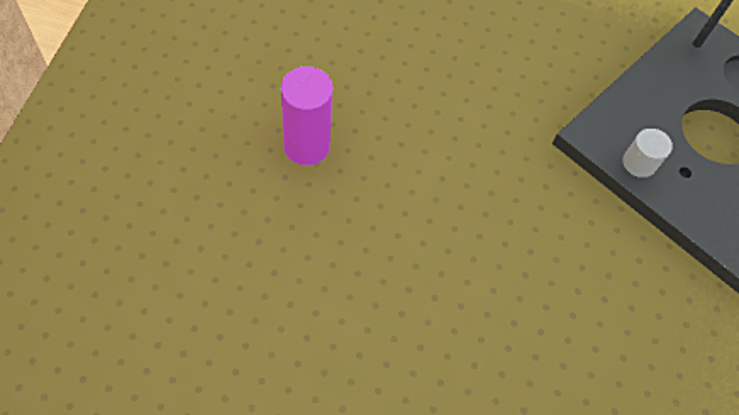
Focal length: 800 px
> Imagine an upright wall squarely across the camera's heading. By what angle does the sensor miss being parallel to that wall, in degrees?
63
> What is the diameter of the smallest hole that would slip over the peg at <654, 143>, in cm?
2
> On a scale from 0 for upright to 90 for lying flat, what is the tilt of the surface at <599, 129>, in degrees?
90
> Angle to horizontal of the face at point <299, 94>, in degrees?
0
